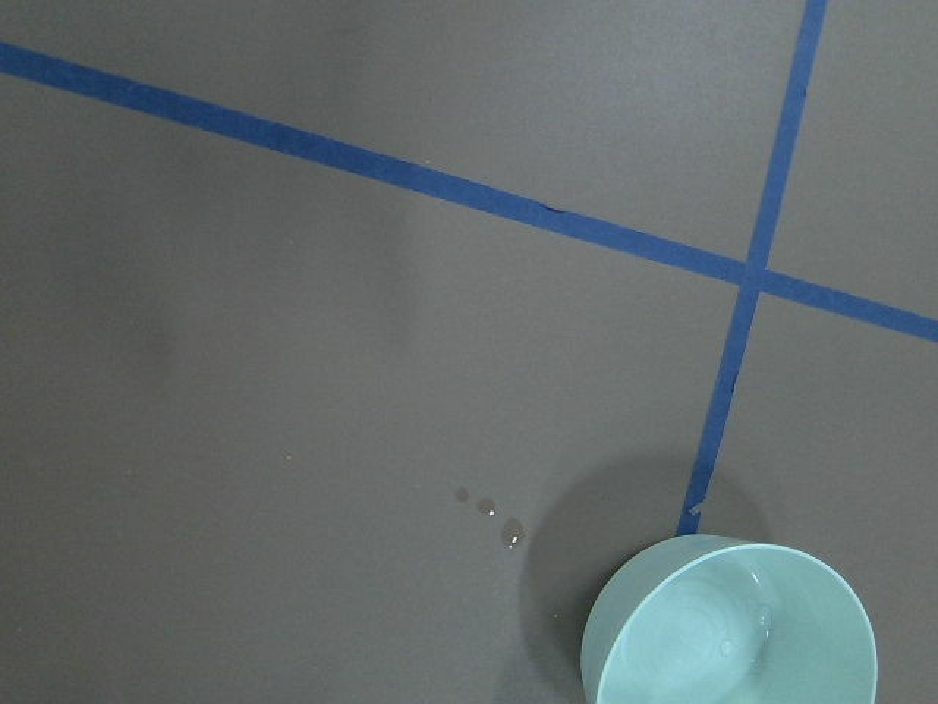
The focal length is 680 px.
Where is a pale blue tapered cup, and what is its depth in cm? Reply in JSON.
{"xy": [708, 619], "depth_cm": 29.8}
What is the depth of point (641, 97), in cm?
27.6
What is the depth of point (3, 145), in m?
0.237
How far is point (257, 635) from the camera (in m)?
0.267
